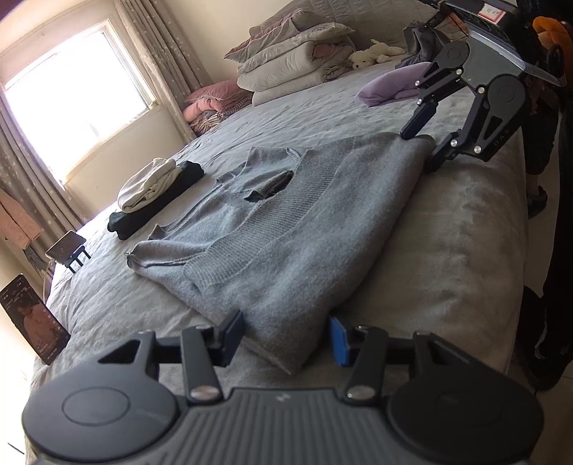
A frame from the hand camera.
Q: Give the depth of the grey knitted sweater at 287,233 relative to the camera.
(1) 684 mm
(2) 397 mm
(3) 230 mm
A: 3
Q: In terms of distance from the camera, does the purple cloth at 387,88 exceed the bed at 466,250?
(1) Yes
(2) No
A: 1
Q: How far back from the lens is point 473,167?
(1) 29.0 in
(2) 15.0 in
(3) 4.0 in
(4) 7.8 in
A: 4
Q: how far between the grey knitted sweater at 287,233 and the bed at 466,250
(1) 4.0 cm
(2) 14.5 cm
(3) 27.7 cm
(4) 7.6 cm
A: 2
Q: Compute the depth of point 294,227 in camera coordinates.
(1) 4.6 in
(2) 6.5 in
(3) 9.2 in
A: 3
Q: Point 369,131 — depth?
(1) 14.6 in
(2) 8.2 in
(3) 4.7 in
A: 1
